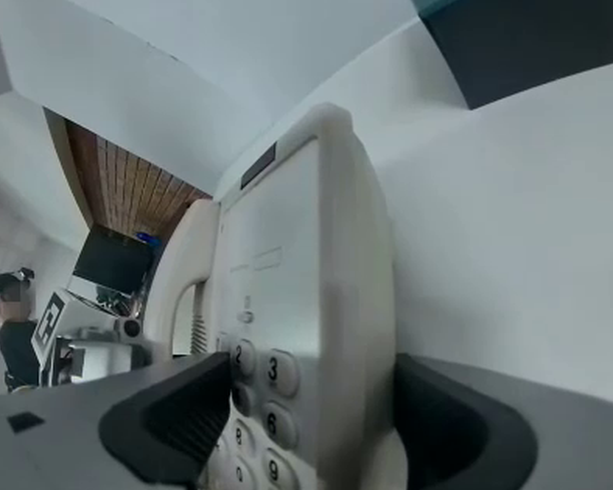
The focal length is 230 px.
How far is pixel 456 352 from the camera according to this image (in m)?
0.089

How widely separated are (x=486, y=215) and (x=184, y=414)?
5.69 inches

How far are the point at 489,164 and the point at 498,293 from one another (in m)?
0.067

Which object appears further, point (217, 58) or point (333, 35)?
point (217, 58)

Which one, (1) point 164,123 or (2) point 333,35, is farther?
(1) point 164,123

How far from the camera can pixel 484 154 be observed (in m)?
0.106

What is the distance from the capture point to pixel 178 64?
307 mm

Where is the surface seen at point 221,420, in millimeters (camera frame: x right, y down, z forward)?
(-33, 69, 77)

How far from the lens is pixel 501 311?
81 millimetres

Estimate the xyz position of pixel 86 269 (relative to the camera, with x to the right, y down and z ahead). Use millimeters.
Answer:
(-1385, 162, 1151)

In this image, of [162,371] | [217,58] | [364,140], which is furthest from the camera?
[217,58]

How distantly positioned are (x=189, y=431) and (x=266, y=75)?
0.420m

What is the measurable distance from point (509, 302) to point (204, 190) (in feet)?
2.404

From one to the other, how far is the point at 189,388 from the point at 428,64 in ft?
0.858

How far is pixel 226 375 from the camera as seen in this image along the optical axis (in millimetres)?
83

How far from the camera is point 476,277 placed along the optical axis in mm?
93

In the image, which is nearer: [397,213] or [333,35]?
[397,213]

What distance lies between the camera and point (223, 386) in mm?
80

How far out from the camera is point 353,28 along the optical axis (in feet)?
0.773

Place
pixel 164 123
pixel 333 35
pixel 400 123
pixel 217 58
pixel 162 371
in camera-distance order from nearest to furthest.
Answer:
1. pixel 162 371
2. pixel 400 123
3. pixel 333 35
4. pixel 217 58
5. pixel 164 123

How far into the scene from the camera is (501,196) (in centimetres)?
9.4

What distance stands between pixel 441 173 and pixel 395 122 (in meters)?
0.071

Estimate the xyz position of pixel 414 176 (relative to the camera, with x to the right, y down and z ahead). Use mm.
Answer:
(68, -43, 138)
